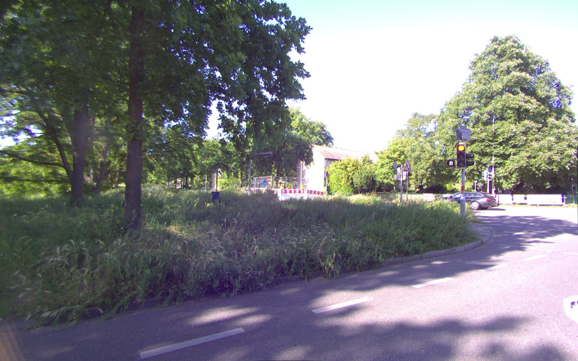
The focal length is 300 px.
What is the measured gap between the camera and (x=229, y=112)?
22.8 feet

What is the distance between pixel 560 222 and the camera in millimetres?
13155

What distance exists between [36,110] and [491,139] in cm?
3846

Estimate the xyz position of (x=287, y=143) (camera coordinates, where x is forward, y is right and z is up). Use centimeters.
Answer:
(3488, -38, 449)

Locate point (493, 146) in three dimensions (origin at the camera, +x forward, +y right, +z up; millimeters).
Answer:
(28303, 19339, 3285)

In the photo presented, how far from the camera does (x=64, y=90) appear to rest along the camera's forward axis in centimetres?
800

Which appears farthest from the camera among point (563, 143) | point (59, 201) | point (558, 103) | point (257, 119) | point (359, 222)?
point (558, 103)

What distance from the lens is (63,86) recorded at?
711 cm

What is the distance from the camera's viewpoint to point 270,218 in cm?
822

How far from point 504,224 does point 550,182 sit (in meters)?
20.6

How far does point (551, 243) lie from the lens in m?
8.10

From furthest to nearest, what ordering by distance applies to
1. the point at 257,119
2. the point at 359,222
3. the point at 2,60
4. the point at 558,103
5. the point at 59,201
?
the point at 558,103 → the point at 59,201 → the point at 359,222 → the point at 257,119 → the point at 2,60

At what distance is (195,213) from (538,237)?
10.4m

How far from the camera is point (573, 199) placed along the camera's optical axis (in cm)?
2755

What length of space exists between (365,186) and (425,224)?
39.9m

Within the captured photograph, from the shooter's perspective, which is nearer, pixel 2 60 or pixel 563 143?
pixel 2 60

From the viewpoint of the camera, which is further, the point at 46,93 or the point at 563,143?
the point at 563,143

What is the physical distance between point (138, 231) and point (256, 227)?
8.38 feet

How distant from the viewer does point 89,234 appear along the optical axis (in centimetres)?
519

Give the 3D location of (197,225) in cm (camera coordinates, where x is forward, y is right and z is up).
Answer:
(703, -222, -97)

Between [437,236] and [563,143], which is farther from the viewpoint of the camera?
[563,143]

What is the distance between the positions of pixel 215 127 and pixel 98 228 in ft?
11.6

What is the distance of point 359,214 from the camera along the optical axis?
884 cm
